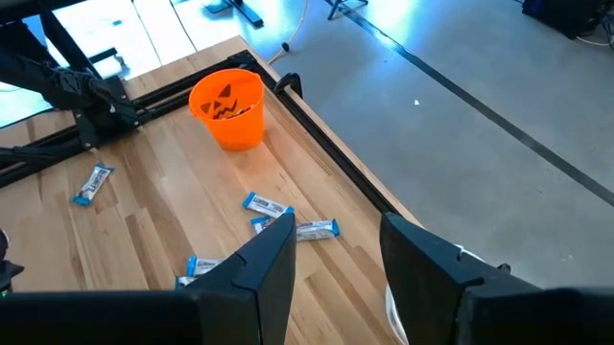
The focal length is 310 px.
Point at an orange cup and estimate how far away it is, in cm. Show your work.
Position in the image: (226, 95)
Endpoints: (226, 69), (226, 149)
Span in the image = 149 - 69 = 80 px
Actual span: about 16.8 cm
Depth = focal length * actual span / span in the image = 310 * 16.8 / 80 = 65.1 cm
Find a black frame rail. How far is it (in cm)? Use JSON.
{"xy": [165, 100], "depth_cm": 76.9}
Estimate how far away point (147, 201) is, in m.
0.611
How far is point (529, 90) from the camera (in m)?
1.954
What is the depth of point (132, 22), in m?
2.557
